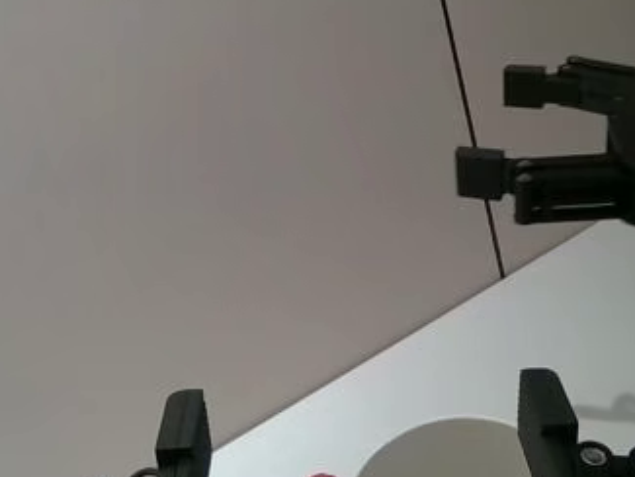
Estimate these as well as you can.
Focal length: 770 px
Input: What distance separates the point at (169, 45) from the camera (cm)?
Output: ~46.6 centimeters
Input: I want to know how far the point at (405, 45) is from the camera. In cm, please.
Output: ~54.6 centimeters
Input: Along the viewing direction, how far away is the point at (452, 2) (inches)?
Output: ~21.9 inches
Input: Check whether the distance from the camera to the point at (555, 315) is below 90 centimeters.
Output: yes
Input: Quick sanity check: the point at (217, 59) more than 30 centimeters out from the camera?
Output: yes
